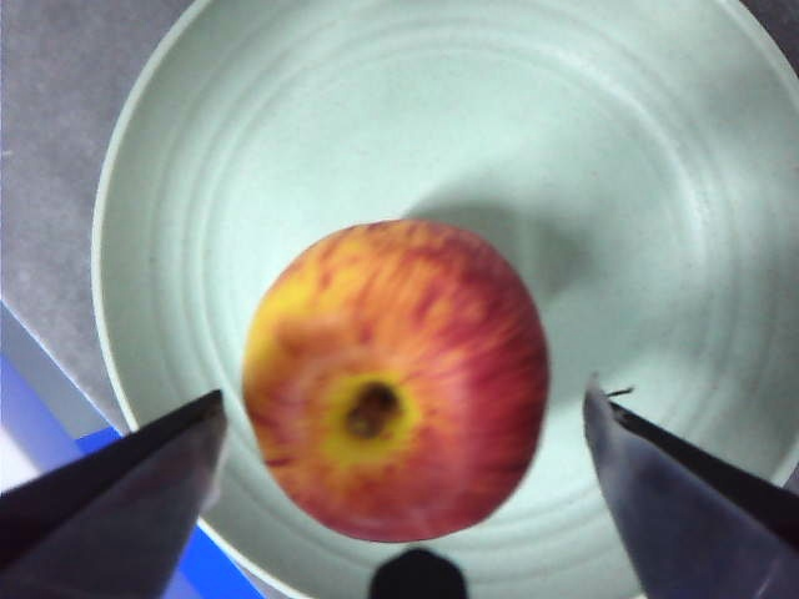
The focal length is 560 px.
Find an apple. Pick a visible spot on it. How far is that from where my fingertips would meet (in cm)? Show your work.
Where the fingertips would meet: at (408, 406), depth: about 13.4 cm
Apple: at (397, 382), depth: about 11.0 cm
Forward = object depth - fingertip depth = 11.0 - 13.4 = -2.4 cm
Right of the fingertips: about -0.2 cm
Down from the fingertips: about -0.9 cm
Distance = sqrt(forward^2 + right^2 + down^2) = sqrt((-2.4)^2 + (-0.2)^2 + (-0.9)^2) = 2.6 cm
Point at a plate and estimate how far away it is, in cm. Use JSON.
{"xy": [501, 151], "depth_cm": 15.7}
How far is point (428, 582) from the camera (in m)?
0.175
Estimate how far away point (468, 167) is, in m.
0.160
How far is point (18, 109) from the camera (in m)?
0.194
